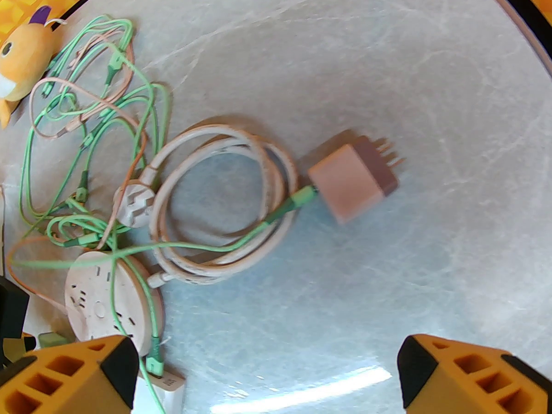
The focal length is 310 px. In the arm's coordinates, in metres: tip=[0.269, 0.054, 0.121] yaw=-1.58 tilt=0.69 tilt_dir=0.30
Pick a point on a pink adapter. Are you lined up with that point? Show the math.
Pink adapter: at (354, 178)
Spot straight below the gripper: (304, 295)
Error right in the picture ≈ 0.035 m
Error up in the picture ≈ 0.073 m
Picture right, in the arm's axes = (cos(yaw), sin(yaw)) = (cos(-1.58), sin(-1.58)) = (-0.009, -1.000)
Picture up, in the arm's axes = (-sin(yaw), cos(yaw)) = (1.000, -0.009)
Move = error right × picture right + error up × picture up = 0.035 × (-0.009, -1.000) + 0.073 × (1.000, -0.009) = (0.073, -0.036) m
Target = tip + move = (0.269, 0.054) + (0.073, -0.036) = (0.342, 0.018) m
Distance to move = √(0.073² + (-0.036)²) = 0.081 m
Lined up (within 0.02 m)? 0.081 ≥ 0.02, so no
